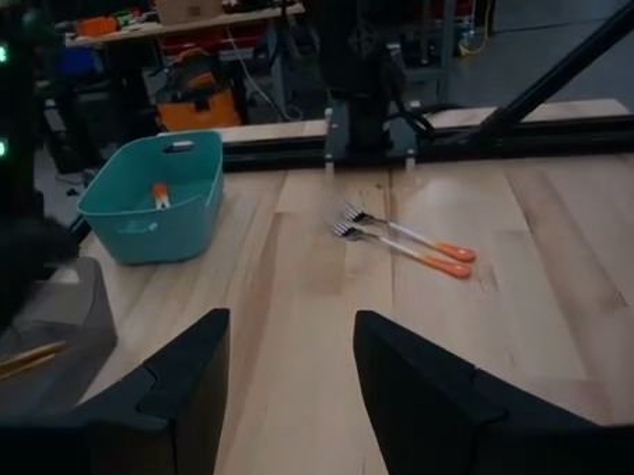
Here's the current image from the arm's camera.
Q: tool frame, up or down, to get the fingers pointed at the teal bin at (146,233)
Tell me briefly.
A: Shift down.
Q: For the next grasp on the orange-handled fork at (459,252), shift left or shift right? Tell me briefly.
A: Right for the orange-handled fork at (459,252).
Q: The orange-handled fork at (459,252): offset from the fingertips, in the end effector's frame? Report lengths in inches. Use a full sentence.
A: You'd move 7.4 inches to the right, 3.7 inches down and 12.8 inches forward.
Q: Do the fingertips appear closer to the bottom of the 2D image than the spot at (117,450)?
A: No.
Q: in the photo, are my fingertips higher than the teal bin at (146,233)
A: No.
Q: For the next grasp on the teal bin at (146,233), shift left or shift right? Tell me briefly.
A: Left for the teal bin at (146,233).
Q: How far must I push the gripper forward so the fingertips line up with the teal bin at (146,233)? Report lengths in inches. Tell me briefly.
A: Still 14.3 inches.
